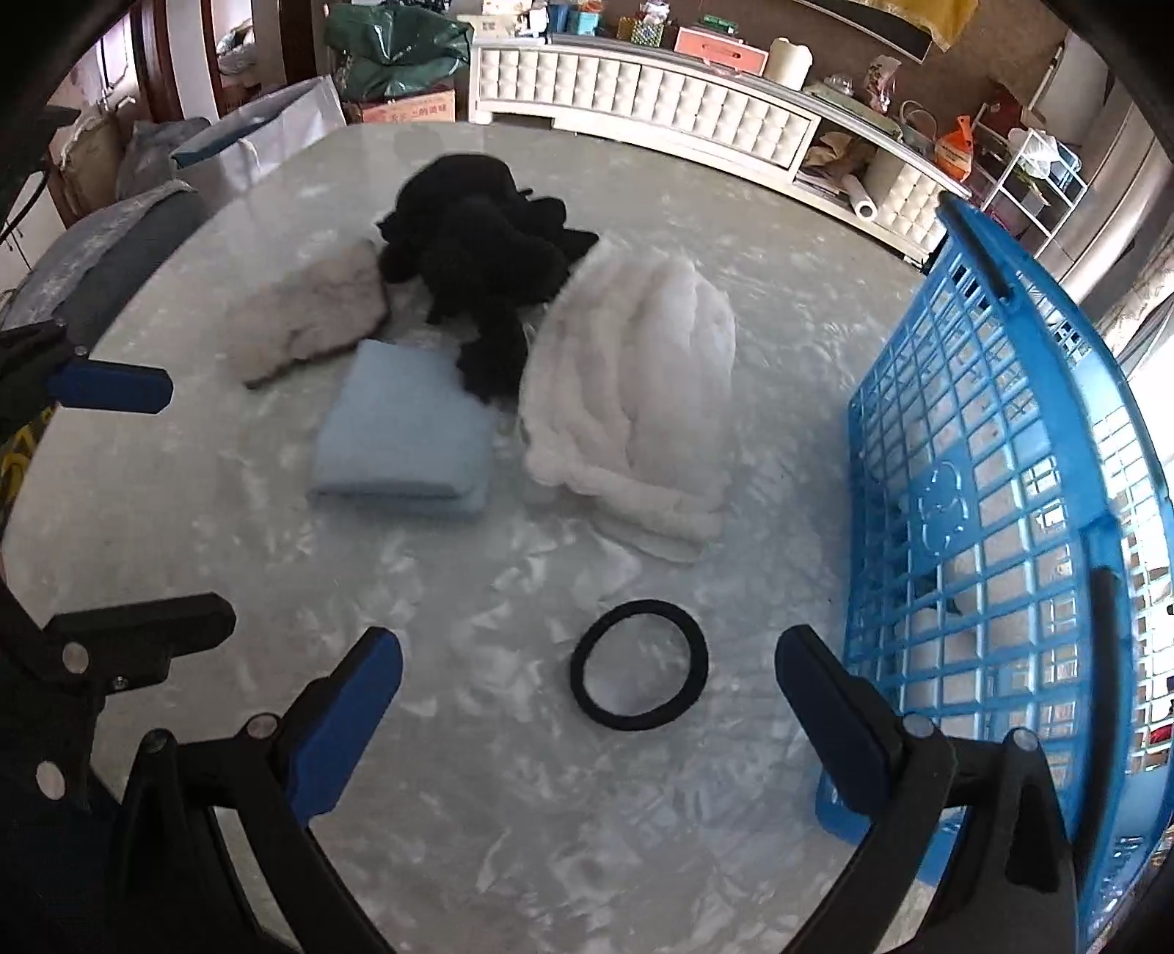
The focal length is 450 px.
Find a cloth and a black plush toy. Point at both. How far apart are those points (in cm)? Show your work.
Cloth: at (625, 382), depth ≈ 16.5 cm
Black plush toy: at (491, 249), depth ≈ 16.6 cm
Difference in the image plane ≈ 8.3 cm
Depth difference = 16.6 − 16.5 = 0.1 cm
Distance = √(difference in the image plane² + depth difference²) = √(8.3² + 0.1²) = 8.3 cm
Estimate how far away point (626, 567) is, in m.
0.16
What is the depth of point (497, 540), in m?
0.16
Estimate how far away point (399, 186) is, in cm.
25.3
